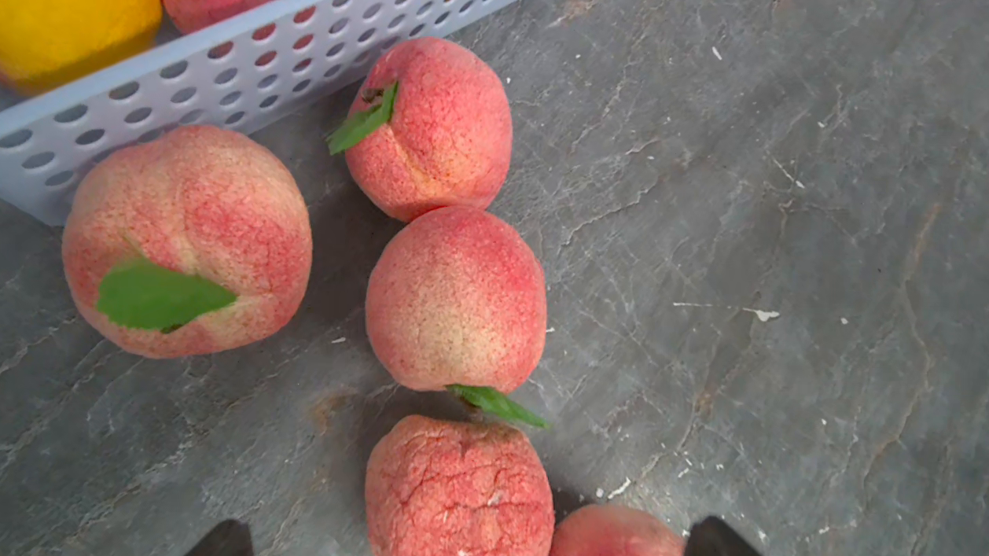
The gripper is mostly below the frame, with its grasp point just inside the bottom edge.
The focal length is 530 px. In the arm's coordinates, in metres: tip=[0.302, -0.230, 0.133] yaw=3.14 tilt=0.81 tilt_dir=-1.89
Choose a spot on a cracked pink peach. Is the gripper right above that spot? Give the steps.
Cracked pink peach: pixel (458, 508)
Where the gripper would land: (386, 484)
Error right in the picture ≈ 0.023 m
Error up in the picture ≈ -0.007 m
Picture right, in the arm's axes = (cos(yaw), sin(yaw)) = (cos(3.14), sin(3.14)) = (-1.000, 0.002)
Picture up, in the arm's axes = (-sin(yaw), cos(yaw)) = (-0.002, -1.000)
Move = error right * picture right + error up * picture up = 0.023 * (-1.000, 0.002) + (-0.007) * (-0.002, -1.000) = (-0.023, 0.007) m
Target = tip + move = (0.302, -0.230) + (-0.023, 0.007) = (0.279, -0.223) m
Distance to move = sqrt((-0.023)^2 + 0.007^2) = 0.024 m
Lined up (within 0.02 m)? 0.024 >= 0.02, so no
